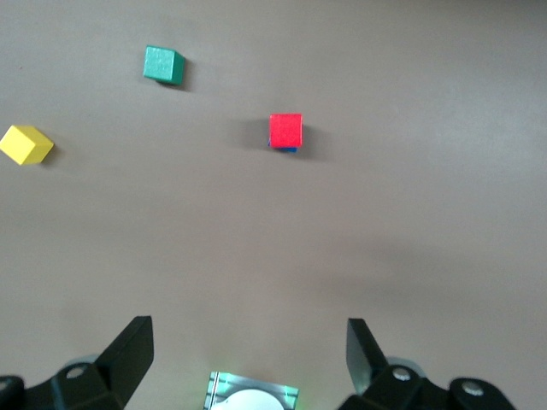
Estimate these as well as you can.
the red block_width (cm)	4.9
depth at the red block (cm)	51.5
